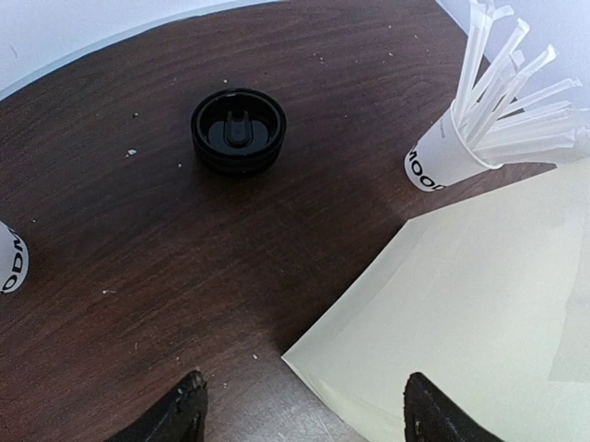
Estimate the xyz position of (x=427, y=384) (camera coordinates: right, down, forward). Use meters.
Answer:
(0.037, 0.046, 0.080)

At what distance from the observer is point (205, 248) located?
0.921 feet

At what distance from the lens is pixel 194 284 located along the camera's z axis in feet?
0.88

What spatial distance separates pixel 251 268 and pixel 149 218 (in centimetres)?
10.9

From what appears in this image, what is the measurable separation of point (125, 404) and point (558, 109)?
452 millimetres

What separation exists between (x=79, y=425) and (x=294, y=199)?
1.043ft

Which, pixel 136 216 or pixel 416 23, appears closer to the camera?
pixel 136 216

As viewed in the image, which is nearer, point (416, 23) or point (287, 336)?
point (287, 336)

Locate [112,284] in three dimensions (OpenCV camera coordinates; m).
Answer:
(-0.175, 0.050, 0.244)

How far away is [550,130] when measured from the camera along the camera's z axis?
0.617 ft

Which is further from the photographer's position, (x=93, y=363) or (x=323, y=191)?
(x=323, y=191)

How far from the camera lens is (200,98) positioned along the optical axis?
0.32 meters

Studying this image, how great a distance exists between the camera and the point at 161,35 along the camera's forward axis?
0.32m

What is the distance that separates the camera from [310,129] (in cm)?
34.9

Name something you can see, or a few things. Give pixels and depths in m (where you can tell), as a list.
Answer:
- straw cup (449, 157): 0.301 m
- white lettered cup (9, 259)

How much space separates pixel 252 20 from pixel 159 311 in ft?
1.30

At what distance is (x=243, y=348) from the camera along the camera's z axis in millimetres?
268

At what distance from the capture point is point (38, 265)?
0.22m
